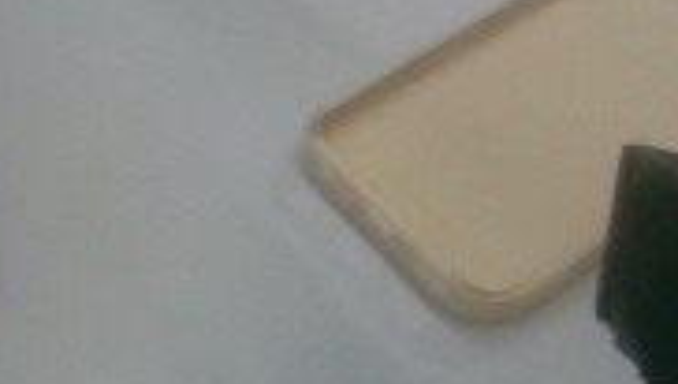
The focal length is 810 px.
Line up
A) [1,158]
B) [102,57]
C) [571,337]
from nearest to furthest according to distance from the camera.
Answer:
[571,337], [1,158], [102,57]

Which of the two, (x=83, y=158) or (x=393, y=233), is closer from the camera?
(x=393, y=233)

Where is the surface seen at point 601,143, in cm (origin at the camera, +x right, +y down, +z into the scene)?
(7.3, -1.4, 24.3)

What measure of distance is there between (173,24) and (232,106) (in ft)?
0.154

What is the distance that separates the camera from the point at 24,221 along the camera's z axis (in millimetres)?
224

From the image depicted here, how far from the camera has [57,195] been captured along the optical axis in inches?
9.05

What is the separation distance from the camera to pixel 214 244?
0.221 meters

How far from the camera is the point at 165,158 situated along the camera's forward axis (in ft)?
0.786

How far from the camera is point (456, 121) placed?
248 mm

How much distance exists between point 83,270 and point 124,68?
3.10 inches

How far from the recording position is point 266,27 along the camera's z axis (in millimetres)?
275

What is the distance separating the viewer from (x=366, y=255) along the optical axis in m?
0.220

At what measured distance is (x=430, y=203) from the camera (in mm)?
230

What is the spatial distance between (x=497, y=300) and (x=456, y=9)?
11.7cm

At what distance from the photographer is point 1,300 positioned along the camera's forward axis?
0.686 feet

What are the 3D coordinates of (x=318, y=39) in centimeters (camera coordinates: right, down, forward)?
(-0.7, -5.2, 27.2)

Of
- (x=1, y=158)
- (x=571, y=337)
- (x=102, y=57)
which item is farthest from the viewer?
(x=102, y=57)

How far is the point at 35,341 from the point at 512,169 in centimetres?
13.8

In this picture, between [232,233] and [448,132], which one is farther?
[448,132]

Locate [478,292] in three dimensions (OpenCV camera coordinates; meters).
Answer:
(0.033, 0.024, 0.204)

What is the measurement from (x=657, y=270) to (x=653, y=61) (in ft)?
0.609

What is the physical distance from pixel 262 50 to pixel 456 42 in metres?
0.063

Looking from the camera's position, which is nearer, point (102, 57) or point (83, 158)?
point (83, 158)
